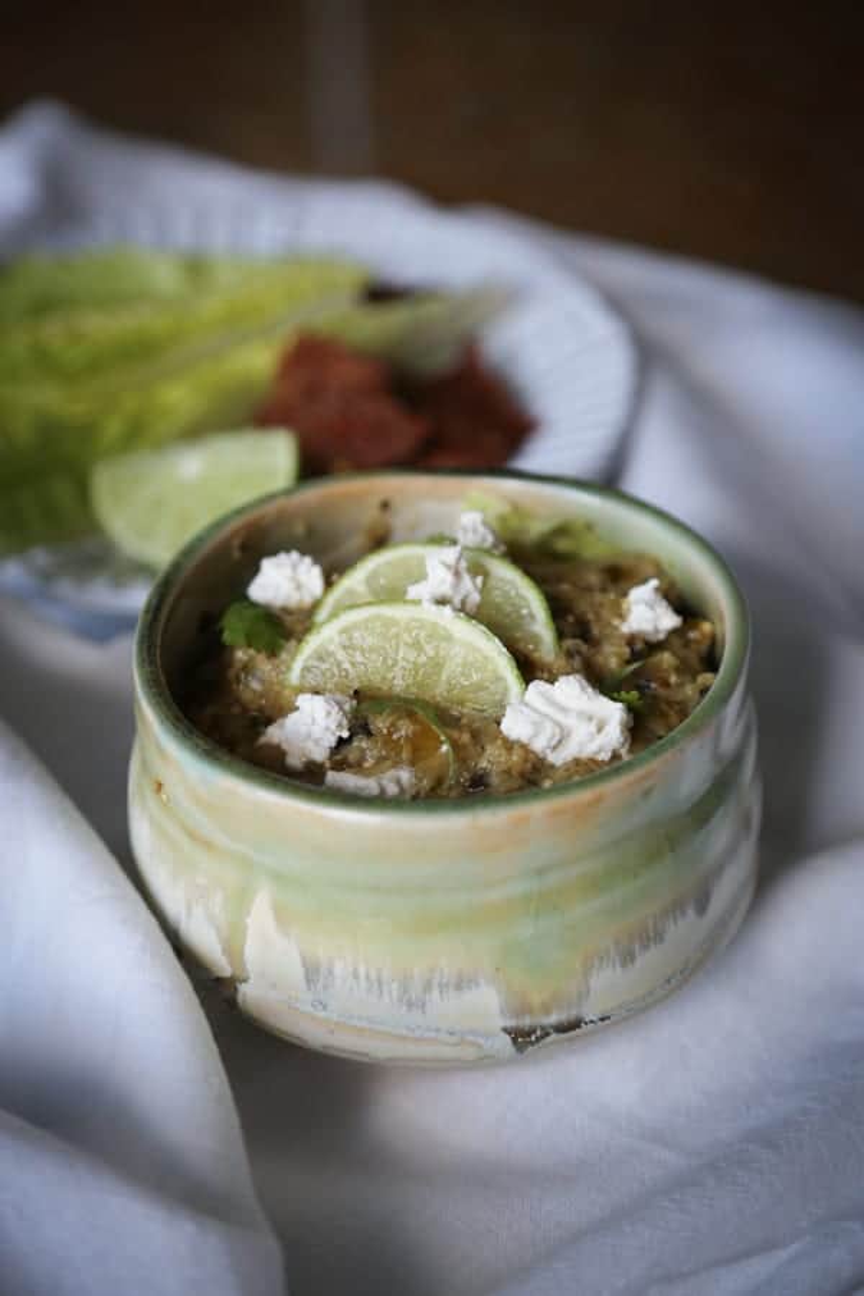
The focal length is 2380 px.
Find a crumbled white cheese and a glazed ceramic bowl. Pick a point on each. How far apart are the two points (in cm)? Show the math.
Crumbled white cheese: pixel (568, 722), depth ≈ 46.9 cm
Glazed ceramic bowl: pixel (458, 866), depth ≈ 44.2 cm
Gap across the image ≈ 3.4 cm
Depth gap = 46.9 − 44.2 = 2.7 cm
Total distance = √(gap across the image² + depth gap²) = √(3.4² + 2.7²) = 4.3 cm
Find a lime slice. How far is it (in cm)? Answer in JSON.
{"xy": [496, 602], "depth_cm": 50.4}
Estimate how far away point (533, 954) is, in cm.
45.5
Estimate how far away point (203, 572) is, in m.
0.521
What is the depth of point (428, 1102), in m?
0.483
